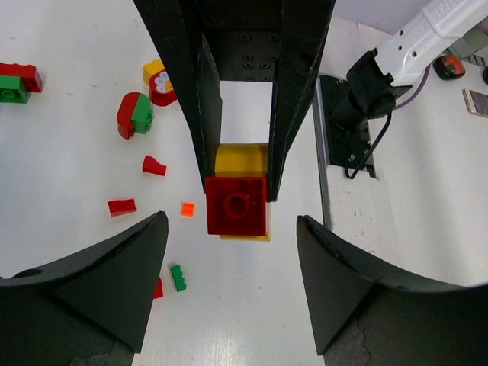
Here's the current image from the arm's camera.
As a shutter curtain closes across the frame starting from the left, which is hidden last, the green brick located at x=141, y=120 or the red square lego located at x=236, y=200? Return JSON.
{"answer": "the red square lego"}
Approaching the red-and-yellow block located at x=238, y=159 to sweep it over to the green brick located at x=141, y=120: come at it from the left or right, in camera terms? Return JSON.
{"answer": "right"}
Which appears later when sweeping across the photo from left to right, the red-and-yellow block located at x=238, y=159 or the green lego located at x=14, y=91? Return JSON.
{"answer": "the red-and-yellow block"}
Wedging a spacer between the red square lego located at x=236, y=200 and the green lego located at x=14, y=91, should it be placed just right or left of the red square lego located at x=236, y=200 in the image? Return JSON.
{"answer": "left"}
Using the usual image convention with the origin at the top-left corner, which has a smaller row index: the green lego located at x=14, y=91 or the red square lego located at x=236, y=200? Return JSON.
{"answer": "the green lego"}
